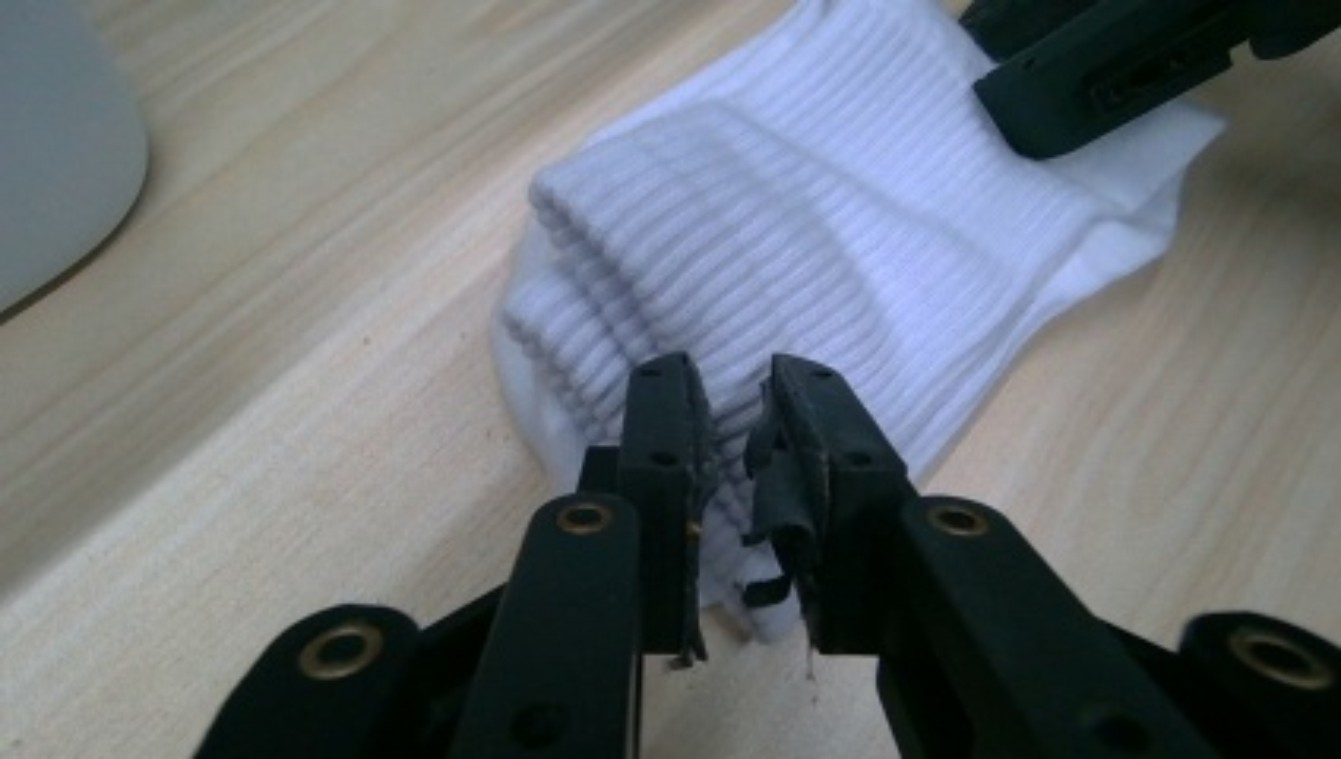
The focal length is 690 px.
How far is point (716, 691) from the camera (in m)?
0.117
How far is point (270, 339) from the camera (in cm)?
12.8
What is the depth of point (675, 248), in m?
0.105
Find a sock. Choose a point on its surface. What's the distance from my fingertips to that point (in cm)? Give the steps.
Where the fingertips would meet: pixel (728, 425), depth ~ 11.4 cm
Sock: pixel (855, 222), depth ~ 12.7 cm
Forward = object depth - fingertip depth = 12.7 - 11.4 = 1.3 cm
Right of the fingertips ~ 2.5 cm
Down from the fingertips ~ -3.6 cm
Distance = sqrt(forward**2 + right**2 + down**2) = sqrt(1.3**2 + 2.5**2 + (-3.6)**2) = 4.6 cm
